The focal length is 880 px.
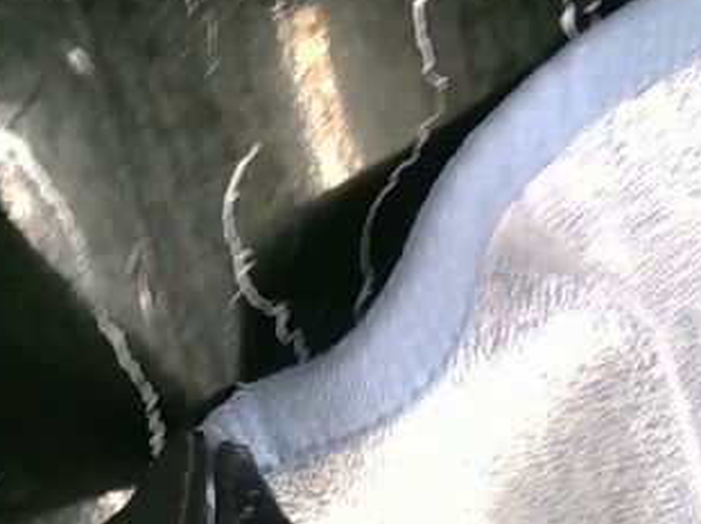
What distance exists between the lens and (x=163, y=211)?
0.451 feet

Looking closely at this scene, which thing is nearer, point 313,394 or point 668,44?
point 313,394

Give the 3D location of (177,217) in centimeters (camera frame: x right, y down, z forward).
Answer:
(-2.7, -0.7, 13.9)

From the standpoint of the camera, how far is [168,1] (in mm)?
131

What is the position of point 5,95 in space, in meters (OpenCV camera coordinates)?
(-0.049, -0.024, 0.122)

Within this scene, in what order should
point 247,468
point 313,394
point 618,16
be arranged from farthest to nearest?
1. point 618,16
2. point 313,394
3. point 247,468

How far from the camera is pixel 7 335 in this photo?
128 mm

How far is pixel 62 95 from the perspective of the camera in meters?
0.126

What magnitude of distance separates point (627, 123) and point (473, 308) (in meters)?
0.049

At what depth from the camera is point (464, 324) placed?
158 mm

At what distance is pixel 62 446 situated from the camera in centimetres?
13.7

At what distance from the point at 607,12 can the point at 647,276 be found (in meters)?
0.050

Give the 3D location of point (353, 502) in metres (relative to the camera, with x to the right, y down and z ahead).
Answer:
(0.001, 0.043, 0.154)

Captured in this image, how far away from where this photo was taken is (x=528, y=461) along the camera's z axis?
0.551ft

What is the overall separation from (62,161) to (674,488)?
13.1 centimetres

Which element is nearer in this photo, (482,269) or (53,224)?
(53,224)

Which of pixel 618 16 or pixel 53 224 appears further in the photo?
pixel 618 16

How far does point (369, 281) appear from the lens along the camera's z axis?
0.528 ft

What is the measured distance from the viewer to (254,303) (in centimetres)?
14.9

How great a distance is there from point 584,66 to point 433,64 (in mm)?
30

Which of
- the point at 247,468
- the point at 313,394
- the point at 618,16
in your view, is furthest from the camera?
the point at 618,16
